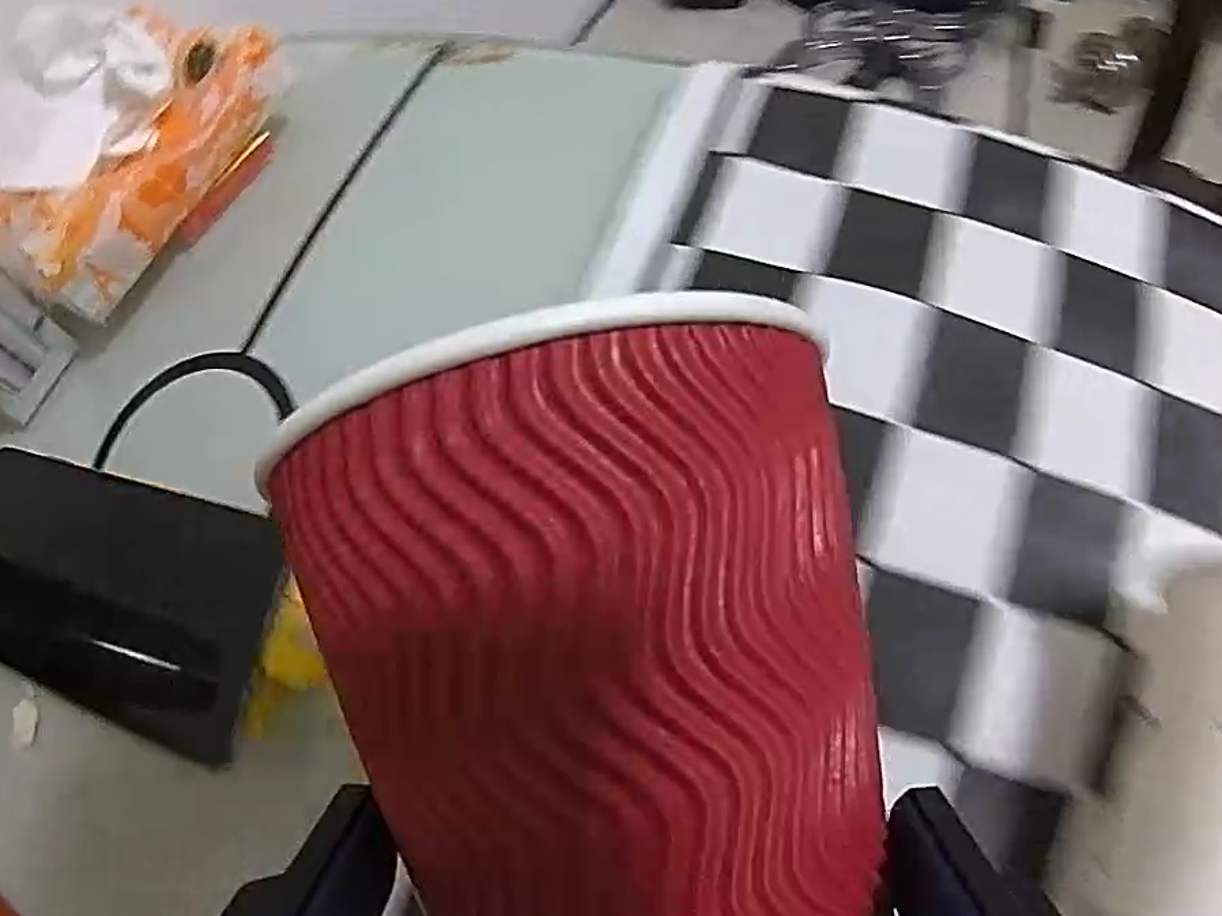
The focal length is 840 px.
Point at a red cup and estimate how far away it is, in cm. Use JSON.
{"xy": [599, 713], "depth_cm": 7.8}
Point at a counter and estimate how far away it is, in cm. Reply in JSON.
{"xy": [1109, 414], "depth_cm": 22.2}
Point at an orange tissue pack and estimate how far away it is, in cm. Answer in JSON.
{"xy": [129, 169], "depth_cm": 23.8}
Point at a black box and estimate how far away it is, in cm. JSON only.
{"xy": [116, 604], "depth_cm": 21.7}
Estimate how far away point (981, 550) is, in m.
0.214
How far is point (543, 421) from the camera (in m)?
0.074
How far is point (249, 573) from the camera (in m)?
0.213
